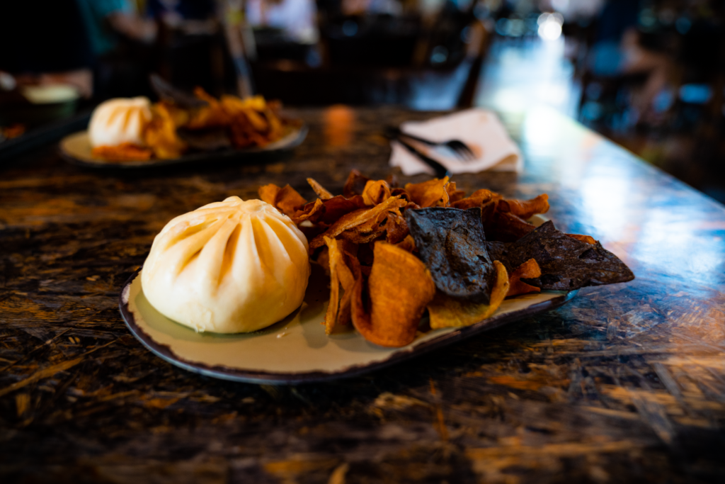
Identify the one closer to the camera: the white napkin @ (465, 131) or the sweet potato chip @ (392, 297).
The sweet potato chip
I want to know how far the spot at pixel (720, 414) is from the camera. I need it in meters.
0.233 meters
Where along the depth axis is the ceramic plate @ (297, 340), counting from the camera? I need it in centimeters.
26.0 centimeters
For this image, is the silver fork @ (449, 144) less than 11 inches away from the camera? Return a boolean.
False
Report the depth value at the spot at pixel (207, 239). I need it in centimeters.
27.8 centimeters
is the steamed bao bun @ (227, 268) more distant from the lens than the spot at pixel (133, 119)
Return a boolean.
False
